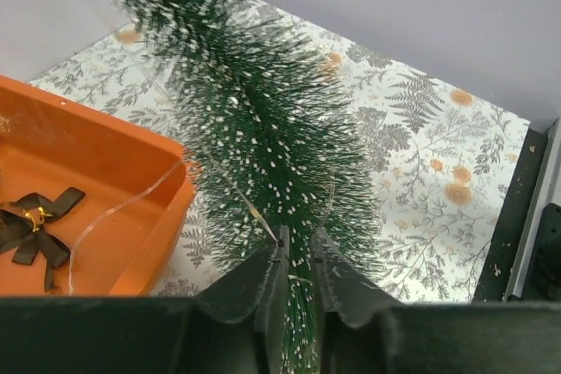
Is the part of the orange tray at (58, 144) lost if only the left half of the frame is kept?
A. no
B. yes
A.
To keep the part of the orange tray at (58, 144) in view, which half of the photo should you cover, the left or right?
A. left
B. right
B.
